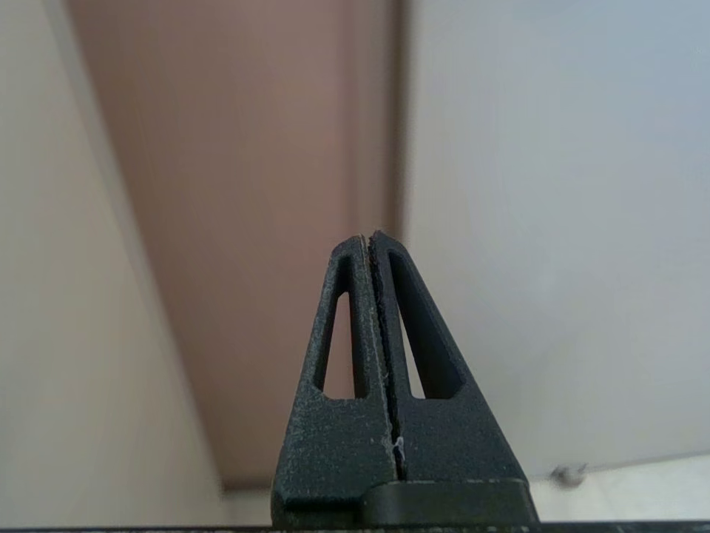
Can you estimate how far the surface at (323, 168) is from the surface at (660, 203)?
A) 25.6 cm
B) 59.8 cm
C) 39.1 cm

C

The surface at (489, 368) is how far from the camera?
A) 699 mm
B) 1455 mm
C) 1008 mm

A

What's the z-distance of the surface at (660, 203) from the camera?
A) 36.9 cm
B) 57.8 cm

B

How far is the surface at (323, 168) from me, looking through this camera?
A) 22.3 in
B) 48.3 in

A

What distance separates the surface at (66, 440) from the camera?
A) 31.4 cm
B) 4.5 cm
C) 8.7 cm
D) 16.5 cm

A

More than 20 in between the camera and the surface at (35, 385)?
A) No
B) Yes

A

